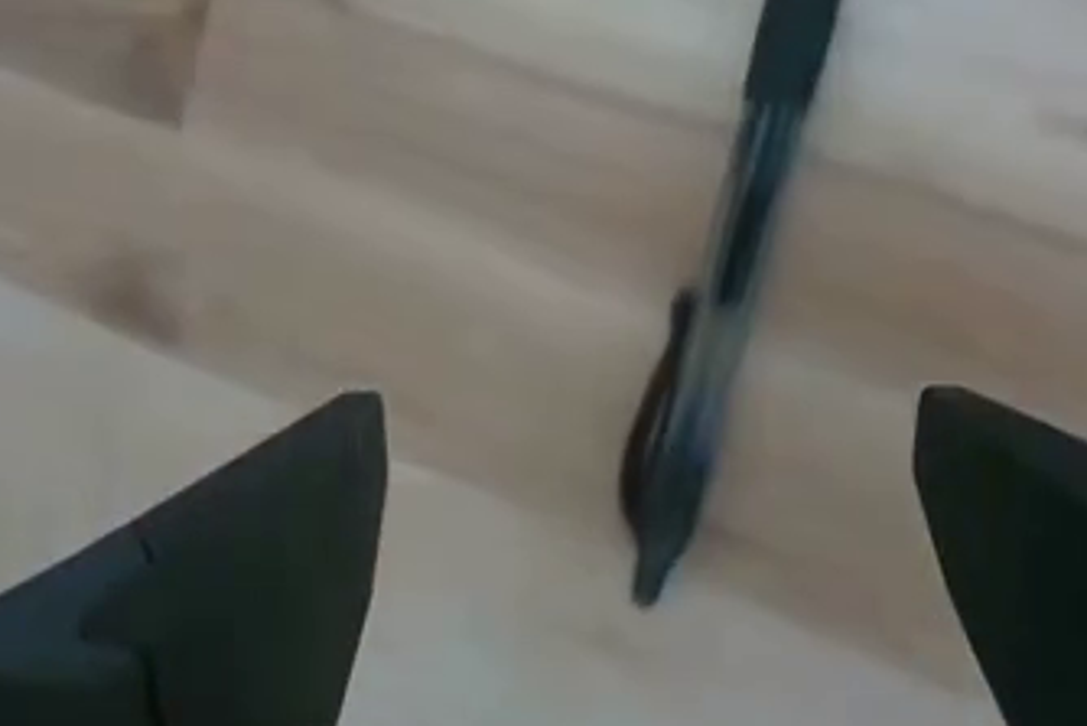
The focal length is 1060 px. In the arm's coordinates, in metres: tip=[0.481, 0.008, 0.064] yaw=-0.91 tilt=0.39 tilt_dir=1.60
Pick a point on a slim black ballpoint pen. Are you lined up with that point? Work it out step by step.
Slim black ballpoint pen: pixel (672, 447)
Where the gripper would land: (747, 298)
Error right in the image: about -0.012 m
Error up in the image: about -0.027 m
Image right, in the arm's axes = (cos(yaw), sin(yaw)) = (cos(-0.91), sin(-0.91)) = (0.614, -0.790)
Image up, in the arm's axes = (-sin(yaw), cos(yaw)) = (0.790, 0.614)
Move = error right * image right + error up * image up = -0.012 * (0.614, -0.790) + (-0.027) * (0.790, 0.614) = (-0.029, -0.007) m
New position = tip + move = (0.481, 0.008) + (-0.029, -0.007) = (0.452, 0.001) m
Distance to move = sqrt((-0.029)^2 + (-0.007)^2) = 0.030 m
Lined up (within 0.02 m)? 0.030 >= 0.02, so no
